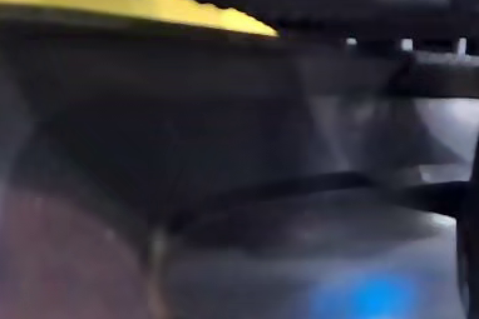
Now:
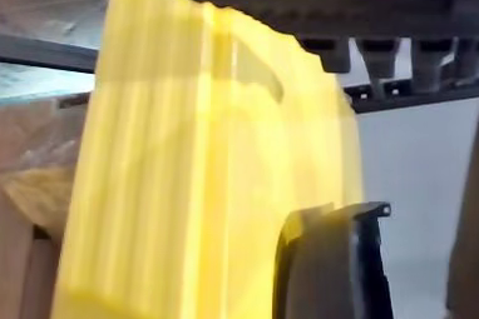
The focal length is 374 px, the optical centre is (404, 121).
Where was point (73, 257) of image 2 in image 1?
out of view
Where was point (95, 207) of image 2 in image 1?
out of view
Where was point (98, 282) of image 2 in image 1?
out of view
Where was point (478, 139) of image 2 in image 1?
on the gripper
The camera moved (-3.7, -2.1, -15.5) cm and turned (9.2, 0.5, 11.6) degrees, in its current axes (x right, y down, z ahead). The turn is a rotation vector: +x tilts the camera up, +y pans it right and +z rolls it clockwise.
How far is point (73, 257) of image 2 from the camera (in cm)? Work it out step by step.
Same point in image 1: out of view, so can't triangulate
Depth by eye ≈ 12.3 cm
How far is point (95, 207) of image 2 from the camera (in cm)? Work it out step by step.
Same point in image 1: out of view, so can't triangulate
Depth by eye ≈ 12.9 cm
